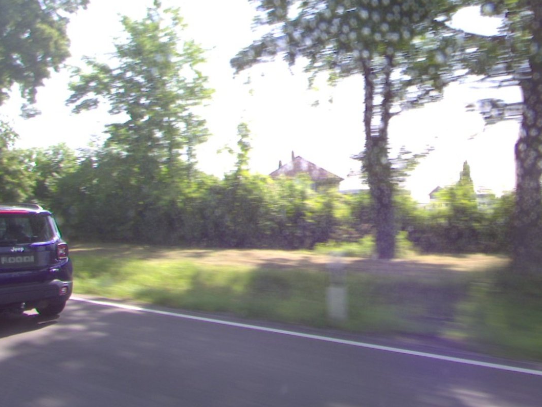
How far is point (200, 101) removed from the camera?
785 inches

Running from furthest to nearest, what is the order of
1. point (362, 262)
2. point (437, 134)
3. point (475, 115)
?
point (437, 134)
point (362, 262)
point (475, 115)

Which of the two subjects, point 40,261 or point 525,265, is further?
point 525,265

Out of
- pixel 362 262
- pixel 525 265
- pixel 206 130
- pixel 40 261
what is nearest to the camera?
pixel 40 261

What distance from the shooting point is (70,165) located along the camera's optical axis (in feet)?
82.6

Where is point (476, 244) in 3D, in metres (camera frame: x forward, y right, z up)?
(18.65, 8.00, -1.54)

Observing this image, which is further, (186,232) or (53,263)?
(186,232)

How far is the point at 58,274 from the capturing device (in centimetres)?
713

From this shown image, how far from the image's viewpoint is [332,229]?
20.3m

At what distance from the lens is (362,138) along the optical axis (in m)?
16.1

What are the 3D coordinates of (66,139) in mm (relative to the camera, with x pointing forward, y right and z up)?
(28112, -10302, 3147)

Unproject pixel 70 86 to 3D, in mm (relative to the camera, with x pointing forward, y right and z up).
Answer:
(21435, -7708, 4407)

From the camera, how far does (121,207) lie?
2348 cm

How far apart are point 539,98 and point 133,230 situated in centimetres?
1841

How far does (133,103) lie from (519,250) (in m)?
18.1

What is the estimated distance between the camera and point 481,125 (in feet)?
28.0

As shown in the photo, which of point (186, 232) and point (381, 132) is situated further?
point (186, 232)

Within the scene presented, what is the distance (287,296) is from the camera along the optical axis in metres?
10.1

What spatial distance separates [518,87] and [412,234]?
39.6 feet

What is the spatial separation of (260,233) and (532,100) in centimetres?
1509

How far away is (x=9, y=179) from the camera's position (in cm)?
2243

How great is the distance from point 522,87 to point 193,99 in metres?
13.7

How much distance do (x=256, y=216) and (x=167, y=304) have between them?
13029 mm
